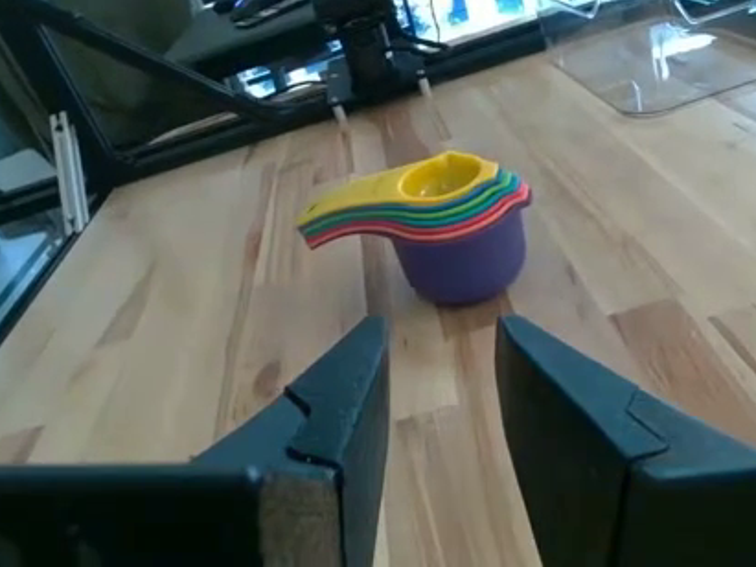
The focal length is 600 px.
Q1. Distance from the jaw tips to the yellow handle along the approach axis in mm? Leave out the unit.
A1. 261

